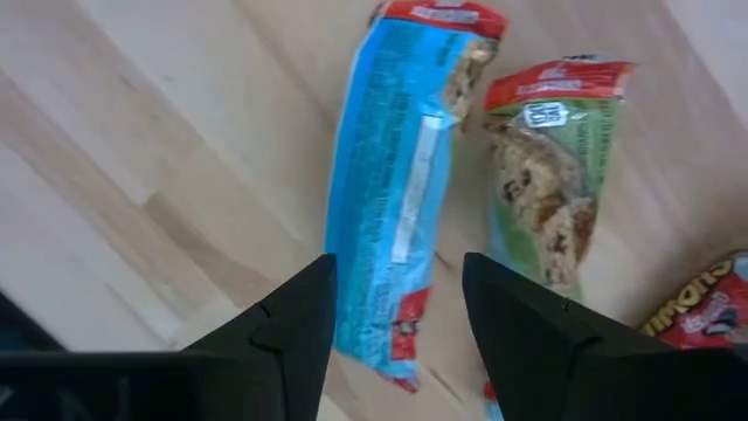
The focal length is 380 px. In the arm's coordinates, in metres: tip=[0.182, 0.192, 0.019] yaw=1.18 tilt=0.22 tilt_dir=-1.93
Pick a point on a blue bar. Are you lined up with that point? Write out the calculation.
Blue bar: at (394, 211)
Going straight down, the gripper lands at: (408, 272)
Gap right in the picture ≈ -0.004 m
Gap up in the picture ≈ 0.018 m
Picture right, in the arm's axes = (cos(yaw), sin(yaw)) = (cos(1.18), sin(1.18)) = (0.381, 0.925)
Picture up, in the arm's axes = (-sin(yaw), cos(yaw)) = (-0.925, 0.381)
Move = gap right × picture right + gap up × picture up = -0.004 × (0.381, 0.925) + 0.018 × (-0.925, 0.381) = (-0.018, 0.003) m
Target = tip + move = (0.182, 0.192) + (-0.018, 0.003) = (0.164, 0.195) m
Distance to move = √((-0.018)² + 0.003²) = 0.018 m
Lined up (within 0.02 m)? 0.018 < 0.02, so yes
